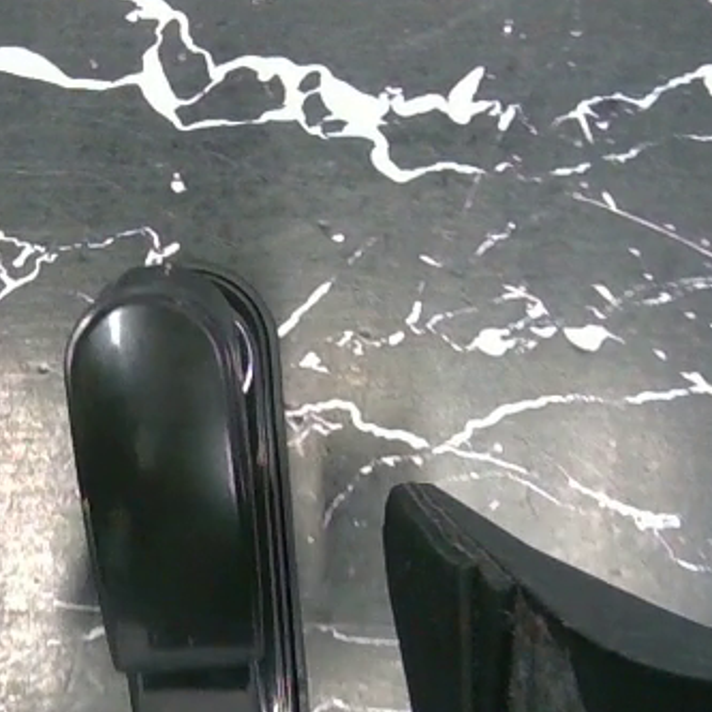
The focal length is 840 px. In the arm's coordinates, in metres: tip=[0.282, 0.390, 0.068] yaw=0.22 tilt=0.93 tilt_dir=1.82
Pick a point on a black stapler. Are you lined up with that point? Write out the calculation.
Black stapler: at (172, 364)
Spot straight below the gripper: (186, 498)
Gap right in the picture: about 0.000 m
Gap up in the picture: about 0.022 m
Picture right, in the arm's axes = (cos(yaw), sin(yaw)) = (cos(0.22), sin(0.22)) = (0.976, 0.218)
Picture up, in the arm's axes = (-sin(yaw), cos(yaw)) = (-0.218, 0.976)
Move = gap right * picture right + gap up * picture up = 0.000 * (0.976, 0.218) + 0.022 * (-0.218, 0.976) = (-0.005, 0.021) m
Target = tip + move = (0.282, 0.390) + (-0.005, 0.021) = (0.277, 0.411) m
Length of the move = sqrt((-0.005)^2 + 0.021^2) = 0.022 m
Lined up (within 0.02 m)? 0.022 >= 0.02, so no
